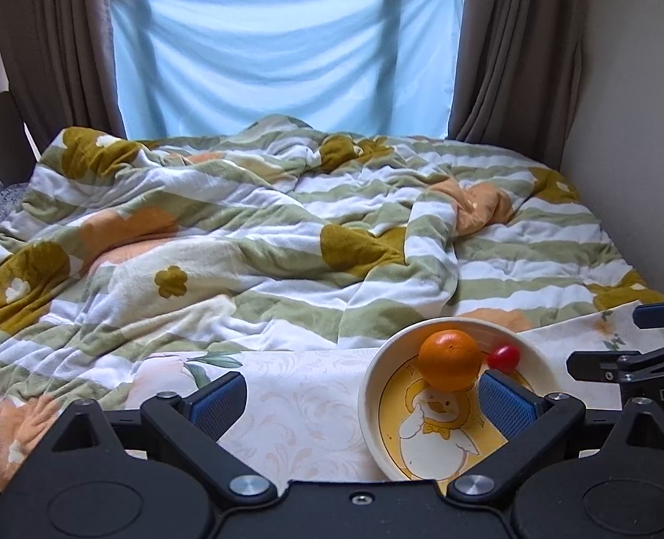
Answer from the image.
Quick one: depth of the bowl at pixel column 370, row 381?
a. 31.9 cm
b. 14.5 cm
a
Does the camera see pixel column 452, row 117 from a shorter distance than the tomato at pixel column 503, row 357?
a. Yes
b. No
b
what is distance of pixel column 391, row 409 to the camera
a. 71.4 cm
b. 156.8 cm
c. 32.5 cm
d. 14.8 cm
c
Can you tell how far pixel column 495, row 412 is from the camera?
a. 12.0 cm
b. 5.6 cm
c. 25.6 cm
a
Along the viewing direction, how far away is pixel column 361, row 468?
a. 28.9 cm
b. 20.3 cm
c. 58.9 cm
d. 41.3 cm
a
how far is it the bowl at pixel column 370, row 381 to pixel column 551, row 251
a. 68.5 cm
b. 145.1 cm
a
